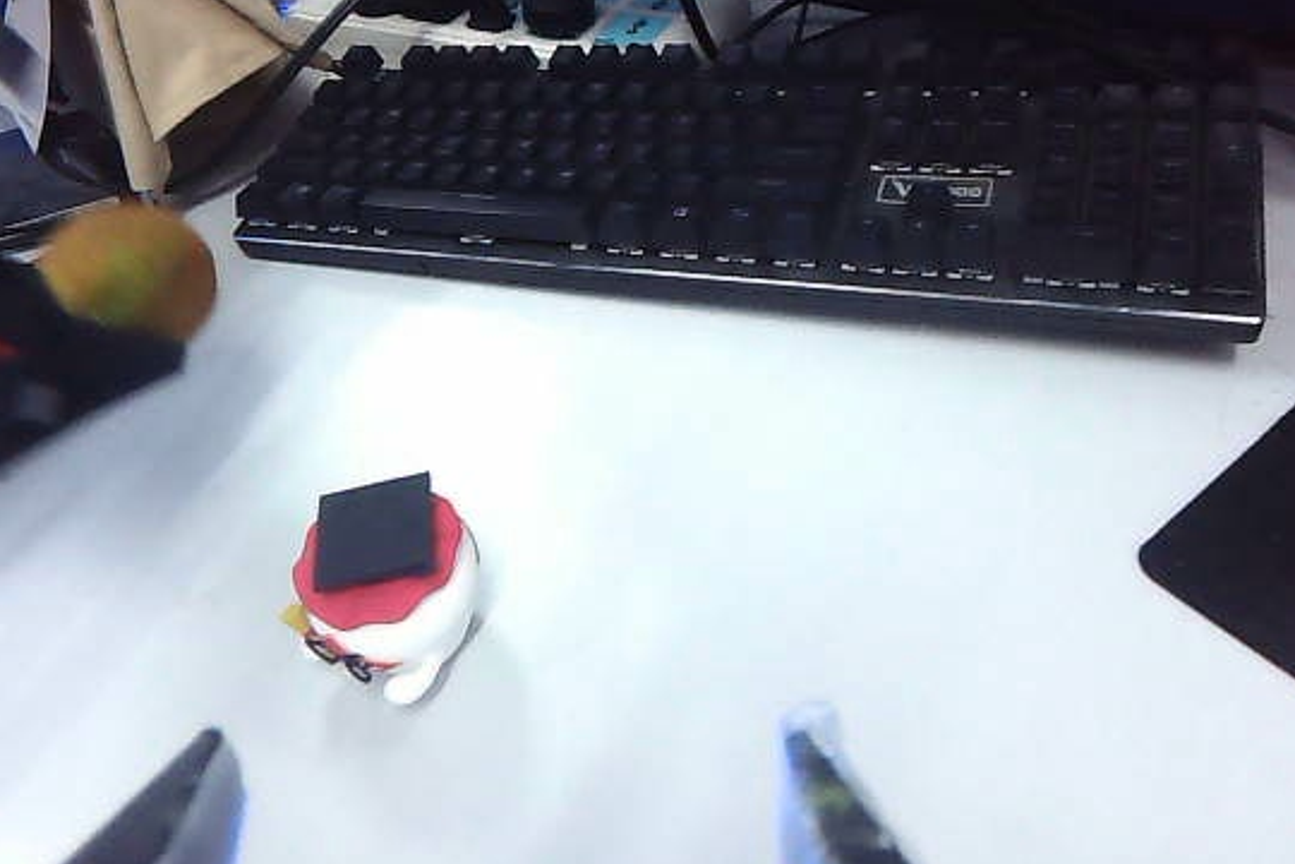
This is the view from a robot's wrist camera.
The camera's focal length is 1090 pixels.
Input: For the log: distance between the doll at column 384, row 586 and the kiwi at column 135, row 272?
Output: 134 millimetres
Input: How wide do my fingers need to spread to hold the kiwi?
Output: 55 millimetres
